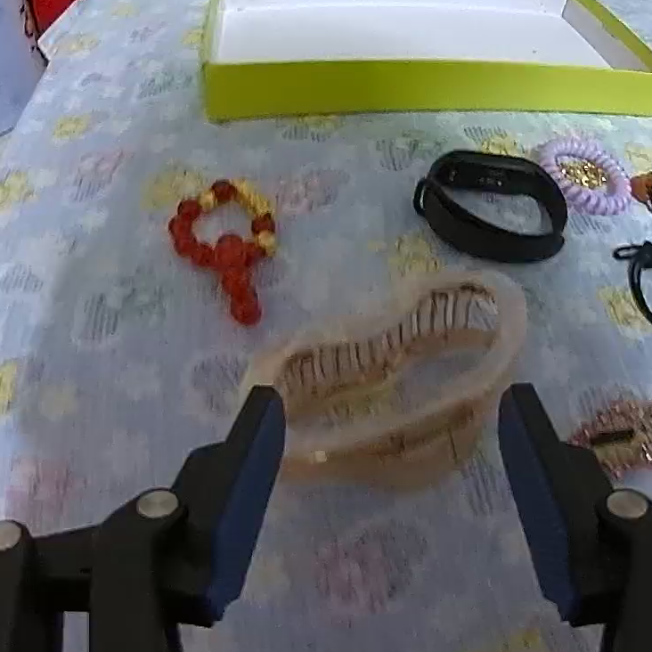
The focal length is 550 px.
1. Reading the photo right to left like a line of Arabic text, do you come to the black wristband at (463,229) before or after the photo's centre?
A. before
B. after
A. before
2. Which half, top or bottom, does the black wristband occupy after the frame is given a three-quarter turn clockwise?
A. bottom
B. top
B. top
